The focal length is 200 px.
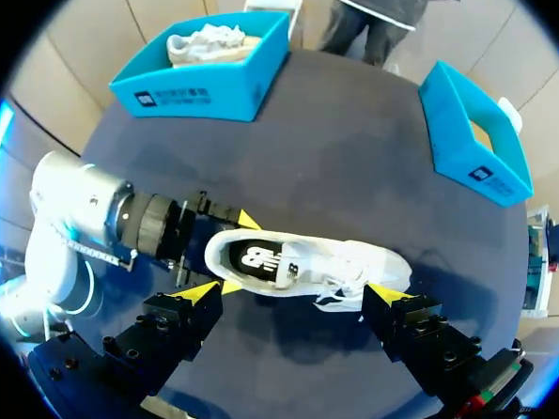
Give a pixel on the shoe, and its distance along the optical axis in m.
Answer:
(327, 265), 0.214 m

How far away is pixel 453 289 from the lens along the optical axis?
0.884 feet

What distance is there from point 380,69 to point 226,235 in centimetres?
61.9

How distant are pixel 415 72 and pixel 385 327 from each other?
2.019 metres

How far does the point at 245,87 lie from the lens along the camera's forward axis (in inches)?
11.06

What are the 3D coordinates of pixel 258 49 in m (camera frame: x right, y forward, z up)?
(-0.040, 0.254, 0.271)

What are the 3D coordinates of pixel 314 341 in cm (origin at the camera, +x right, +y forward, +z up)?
(5.3, 26.4, -21.2)

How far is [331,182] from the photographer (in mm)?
331

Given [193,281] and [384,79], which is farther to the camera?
[384,79]

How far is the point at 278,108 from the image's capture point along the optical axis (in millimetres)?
376

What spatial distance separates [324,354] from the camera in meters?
0.257

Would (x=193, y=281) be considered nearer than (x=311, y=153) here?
Yes

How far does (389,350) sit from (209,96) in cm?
40.9

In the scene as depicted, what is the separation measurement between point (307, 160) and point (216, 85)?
0.695 feet

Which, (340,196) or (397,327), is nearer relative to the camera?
(397,327)

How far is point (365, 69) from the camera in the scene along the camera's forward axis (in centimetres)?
42.3

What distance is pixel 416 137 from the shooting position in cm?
35.9

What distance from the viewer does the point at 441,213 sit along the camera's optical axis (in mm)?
312
